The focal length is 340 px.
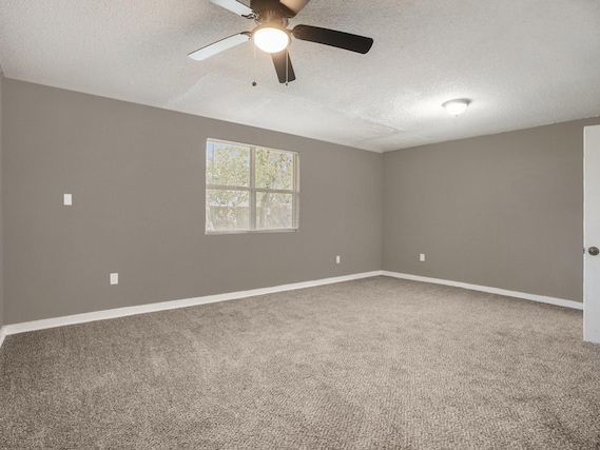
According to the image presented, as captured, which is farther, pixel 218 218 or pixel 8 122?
pixel 218 218

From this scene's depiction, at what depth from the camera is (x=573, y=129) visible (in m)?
4.48

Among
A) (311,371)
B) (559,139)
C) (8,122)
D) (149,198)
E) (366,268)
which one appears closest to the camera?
(311,371)

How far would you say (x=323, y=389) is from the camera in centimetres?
213

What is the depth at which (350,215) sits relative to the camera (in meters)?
6.08

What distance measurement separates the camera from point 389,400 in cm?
202

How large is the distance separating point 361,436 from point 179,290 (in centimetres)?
300

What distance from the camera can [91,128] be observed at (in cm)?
346

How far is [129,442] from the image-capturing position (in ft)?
5.18

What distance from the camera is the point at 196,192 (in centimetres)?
422

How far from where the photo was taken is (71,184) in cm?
335

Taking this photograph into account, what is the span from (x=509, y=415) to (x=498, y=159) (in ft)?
13.8

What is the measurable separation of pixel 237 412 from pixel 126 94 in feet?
10.7

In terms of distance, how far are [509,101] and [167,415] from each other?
427 cm

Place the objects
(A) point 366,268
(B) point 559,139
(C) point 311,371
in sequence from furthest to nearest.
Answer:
(A) point 366,268, (B) point 559,139, (C) point 311,371

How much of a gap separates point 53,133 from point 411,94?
3635mm

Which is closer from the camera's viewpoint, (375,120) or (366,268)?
(375,120)

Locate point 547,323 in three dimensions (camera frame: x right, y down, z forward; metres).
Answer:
(2.63, 1.04, 3.71)

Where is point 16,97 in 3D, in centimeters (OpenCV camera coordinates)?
(-266, -120, 306)

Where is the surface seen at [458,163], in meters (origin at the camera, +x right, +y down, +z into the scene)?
(2.55, -0.99, 5.58)

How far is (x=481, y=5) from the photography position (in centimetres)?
209

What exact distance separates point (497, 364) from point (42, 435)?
9.53 ft

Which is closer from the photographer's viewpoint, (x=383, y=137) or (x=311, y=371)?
(x=311, y=371)
